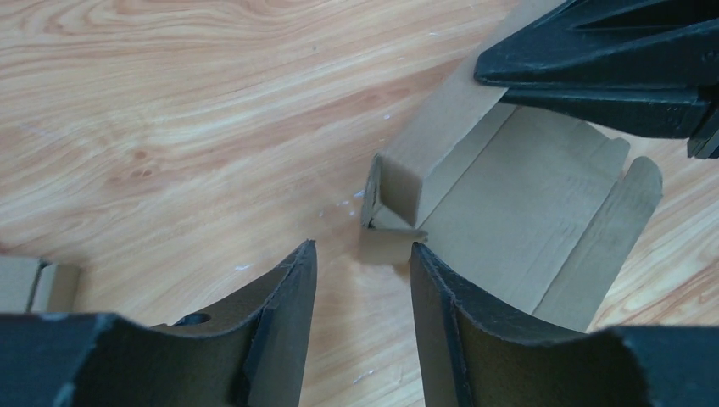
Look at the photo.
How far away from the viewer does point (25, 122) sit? 19.5cm
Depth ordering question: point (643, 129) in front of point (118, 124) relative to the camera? Yes
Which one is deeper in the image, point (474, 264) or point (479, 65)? Point (474, 264)
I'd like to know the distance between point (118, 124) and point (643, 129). 25.6cm
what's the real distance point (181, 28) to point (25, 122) 9.9cm
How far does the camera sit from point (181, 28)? 22.3cm
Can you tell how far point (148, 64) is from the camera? 21.5cm
